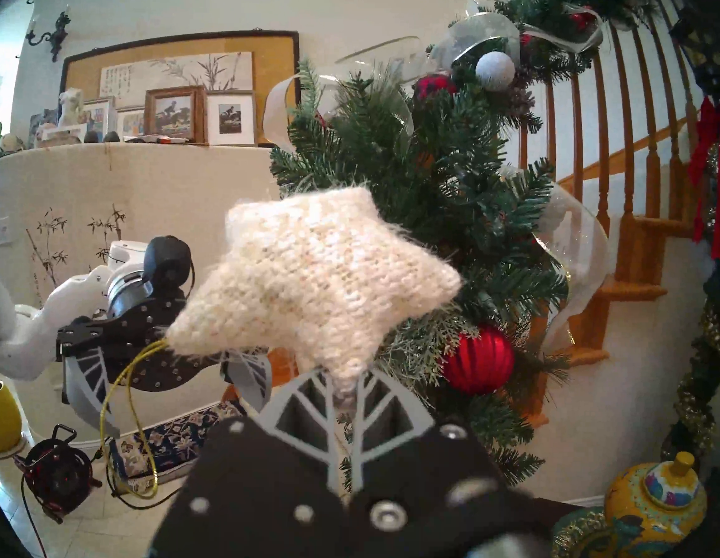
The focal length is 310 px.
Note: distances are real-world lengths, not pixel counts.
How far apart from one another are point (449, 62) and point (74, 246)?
1507 millimetres

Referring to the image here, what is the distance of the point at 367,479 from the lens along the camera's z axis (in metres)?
0.060

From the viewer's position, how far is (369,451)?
0.235 feet

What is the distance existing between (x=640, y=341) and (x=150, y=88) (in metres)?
2.404

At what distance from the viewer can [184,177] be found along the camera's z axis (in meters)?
1.337

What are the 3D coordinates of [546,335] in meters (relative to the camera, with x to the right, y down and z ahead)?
(0.188, 0.056, 0.294)

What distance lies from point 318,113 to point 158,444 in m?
1.598

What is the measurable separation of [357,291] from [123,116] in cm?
201.7

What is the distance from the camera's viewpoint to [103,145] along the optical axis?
1.095m

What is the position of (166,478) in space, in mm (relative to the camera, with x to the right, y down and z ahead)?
(-871, 906, 1168)

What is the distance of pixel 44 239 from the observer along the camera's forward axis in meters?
0.999

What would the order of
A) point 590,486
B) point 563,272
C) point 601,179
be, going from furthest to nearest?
point 590,486, point 601,179, point 563,272

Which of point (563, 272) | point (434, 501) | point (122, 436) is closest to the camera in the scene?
point (434, 501)

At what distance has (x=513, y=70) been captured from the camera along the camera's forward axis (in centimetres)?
48.5

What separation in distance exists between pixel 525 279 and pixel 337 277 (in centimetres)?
23.6

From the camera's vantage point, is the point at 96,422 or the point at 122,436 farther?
the point at 122,436

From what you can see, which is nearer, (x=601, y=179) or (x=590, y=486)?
(x=601, y=179)

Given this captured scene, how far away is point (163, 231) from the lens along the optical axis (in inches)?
51.59

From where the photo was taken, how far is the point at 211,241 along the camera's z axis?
4.770ft

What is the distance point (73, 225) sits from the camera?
1.067m

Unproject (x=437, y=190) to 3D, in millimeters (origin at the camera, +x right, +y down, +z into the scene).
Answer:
(82, -93, 318)

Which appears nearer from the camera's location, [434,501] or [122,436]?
[434,501]

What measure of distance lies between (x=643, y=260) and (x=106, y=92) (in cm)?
252.1
